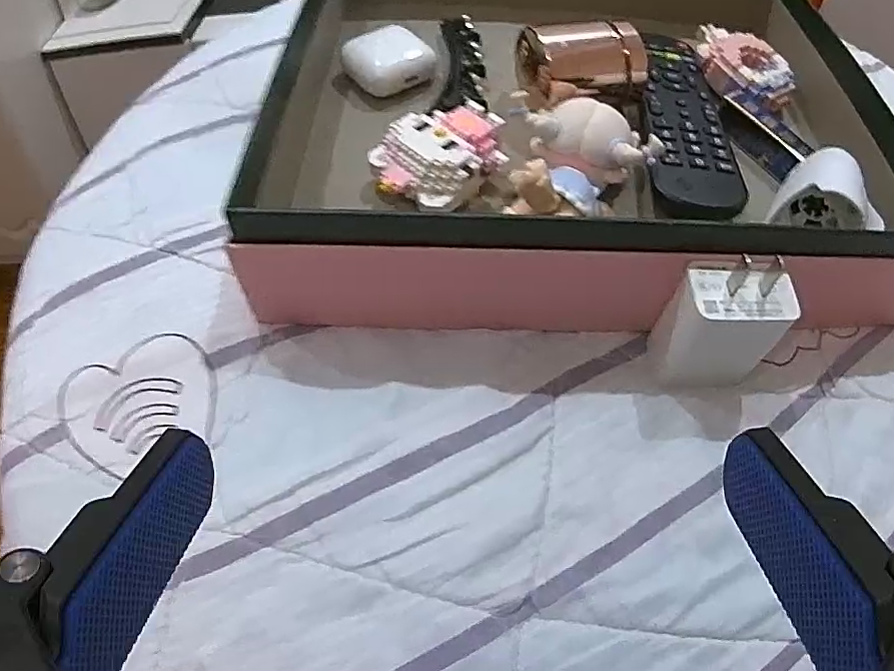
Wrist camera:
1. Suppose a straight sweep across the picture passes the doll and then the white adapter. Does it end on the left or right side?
right
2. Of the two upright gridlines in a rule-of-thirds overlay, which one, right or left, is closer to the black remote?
right
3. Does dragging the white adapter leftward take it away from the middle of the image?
no
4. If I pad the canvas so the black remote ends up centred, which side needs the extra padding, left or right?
right
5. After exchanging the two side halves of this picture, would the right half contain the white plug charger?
no
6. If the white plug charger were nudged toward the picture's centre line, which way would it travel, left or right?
left
